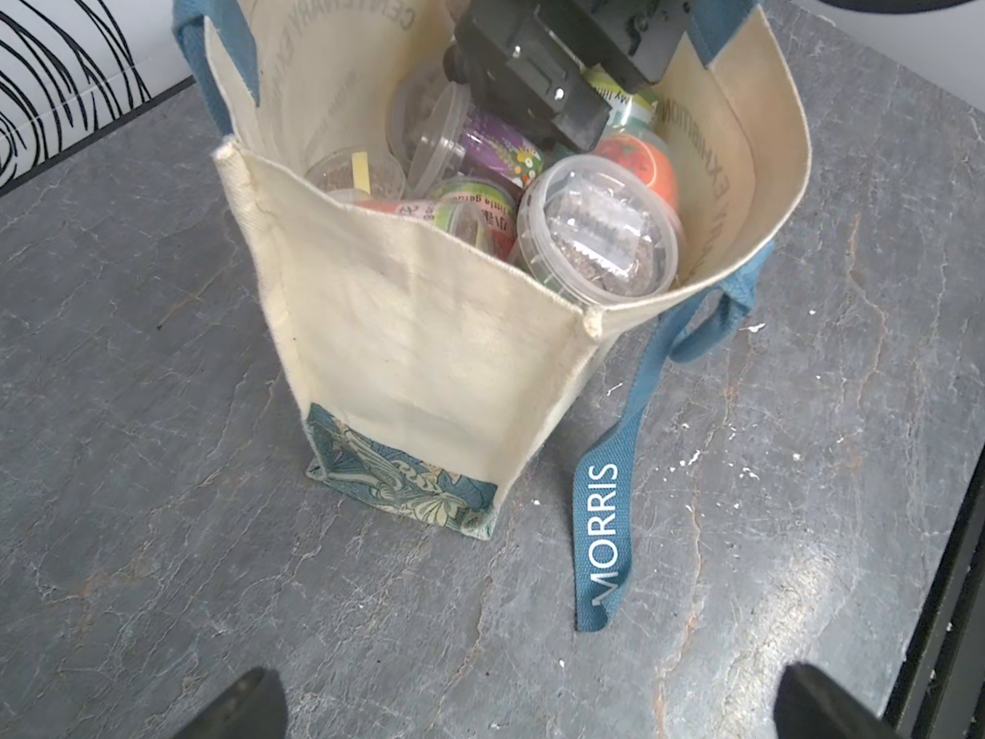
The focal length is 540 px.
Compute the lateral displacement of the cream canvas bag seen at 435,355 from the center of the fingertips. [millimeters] 35 millimeters to the left
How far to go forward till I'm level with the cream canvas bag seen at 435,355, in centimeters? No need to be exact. Approximately 12 centimeters
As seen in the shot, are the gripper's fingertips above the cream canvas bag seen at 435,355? No
